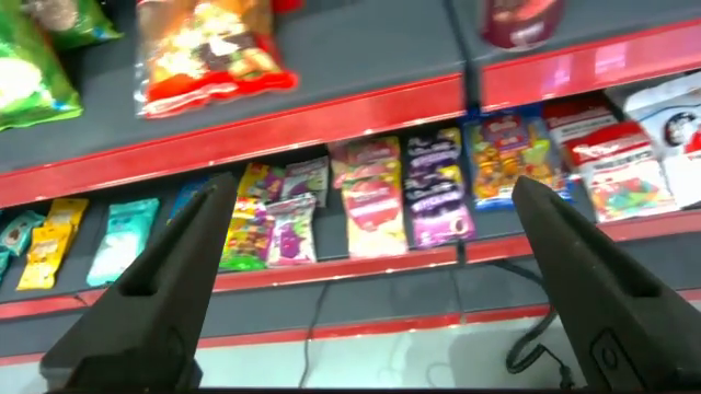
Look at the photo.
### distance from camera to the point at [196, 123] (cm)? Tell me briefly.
37.0 cm.

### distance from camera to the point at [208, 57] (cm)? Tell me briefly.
35.1 cm.

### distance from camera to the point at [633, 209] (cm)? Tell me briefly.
61.6 cm.

